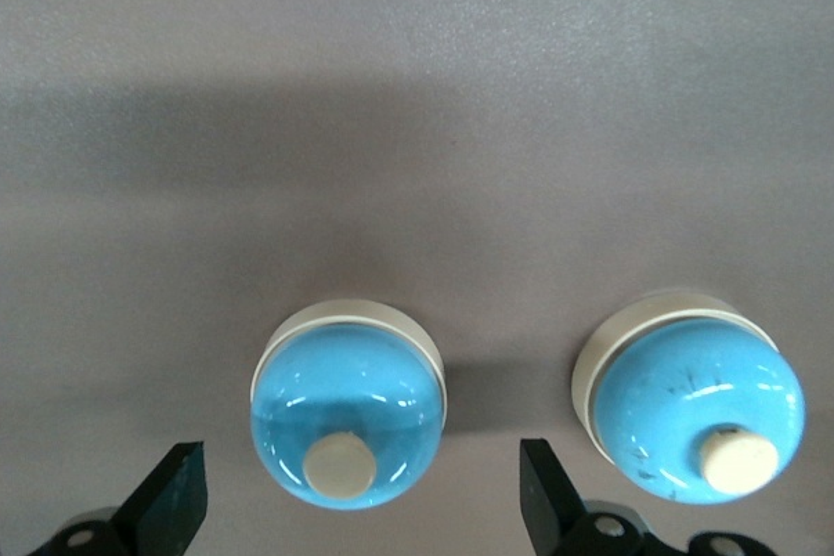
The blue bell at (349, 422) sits 1.0 inches from the gripper's fingertips.
